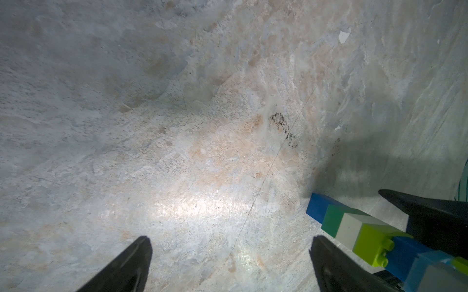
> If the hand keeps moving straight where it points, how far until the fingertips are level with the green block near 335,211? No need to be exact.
3 in
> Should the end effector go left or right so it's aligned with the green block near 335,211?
Right
